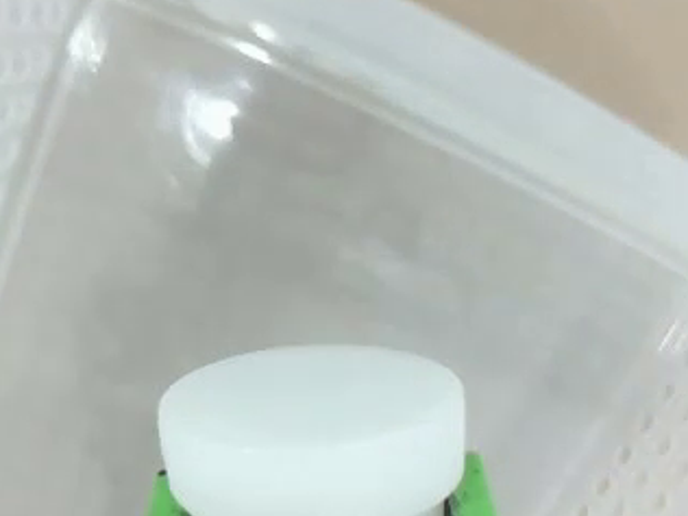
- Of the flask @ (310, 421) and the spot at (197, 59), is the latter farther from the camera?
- Yep.
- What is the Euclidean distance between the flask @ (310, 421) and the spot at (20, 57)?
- Best guess: 10.6 centimetres.
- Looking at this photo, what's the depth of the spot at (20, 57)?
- Depth: 16.3 centimetres.
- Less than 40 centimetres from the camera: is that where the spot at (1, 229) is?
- Yep.
